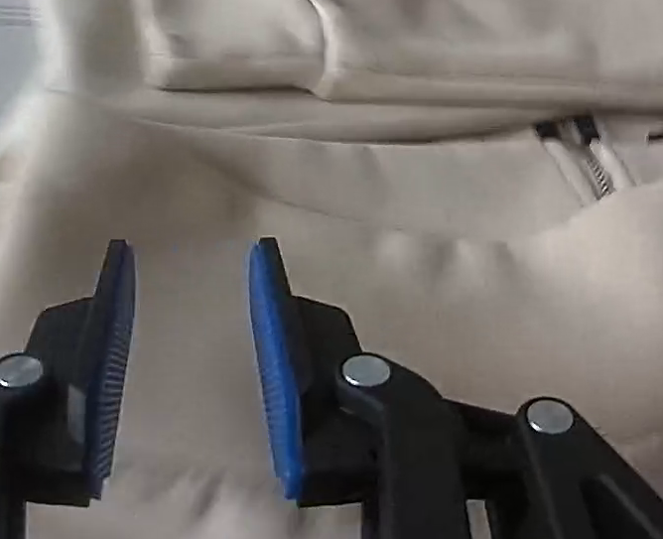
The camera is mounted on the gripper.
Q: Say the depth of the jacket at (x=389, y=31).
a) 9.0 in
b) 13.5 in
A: a)
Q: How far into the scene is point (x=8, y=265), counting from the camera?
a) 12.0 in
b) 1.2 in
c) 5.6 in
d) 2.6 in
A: c)
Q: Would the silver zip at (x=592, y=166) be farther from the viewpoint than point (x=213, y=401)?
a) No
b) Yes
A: b)
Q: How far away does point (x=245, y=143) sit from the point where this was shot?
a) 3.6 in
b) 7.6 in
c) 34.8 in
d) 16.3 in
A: b)
